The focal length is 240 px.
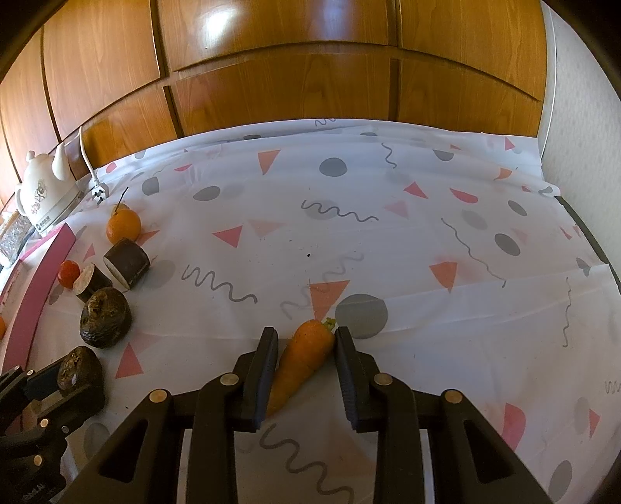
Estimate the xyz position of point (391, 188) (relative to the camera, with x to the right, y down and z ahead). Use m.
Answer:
(0.086, -0.082, 0.217)

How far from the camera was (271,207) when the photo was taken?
0.681 feet

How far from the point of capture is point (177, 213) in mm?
218

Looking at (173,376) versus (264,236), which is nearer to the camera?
(173,376)

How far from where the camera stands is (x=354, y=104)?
0.316 m

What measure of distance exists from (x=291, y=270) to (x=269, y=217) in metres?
0.065

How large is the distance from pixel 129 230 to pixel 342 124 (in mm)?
332

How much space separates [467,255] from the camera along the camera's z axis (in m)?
0.154

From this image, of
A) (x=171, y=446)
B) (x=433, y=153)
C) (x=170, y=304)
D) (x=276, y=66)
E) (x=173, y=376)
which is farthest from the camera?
(x=276, y=66)

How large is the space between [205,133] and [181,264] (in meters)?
0.294

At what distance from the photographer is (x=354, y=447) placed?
83mm

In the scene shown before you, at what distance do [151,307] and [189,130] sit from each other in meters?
0.363

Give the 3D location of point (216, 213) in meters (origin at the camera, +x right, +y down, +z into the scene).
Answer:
(-0.083, -0.053, 0.209)

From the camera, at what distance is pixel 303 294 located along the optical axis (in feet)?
0.470

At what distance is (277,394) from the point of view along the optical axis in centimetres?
9.8

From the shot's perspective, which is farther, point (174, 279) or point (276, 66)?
point (276, 66)

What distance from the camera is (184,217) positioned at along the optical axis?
0.211m

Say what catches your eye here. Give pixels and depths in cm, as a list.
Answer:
- carrot (301,361): 10.6 cm
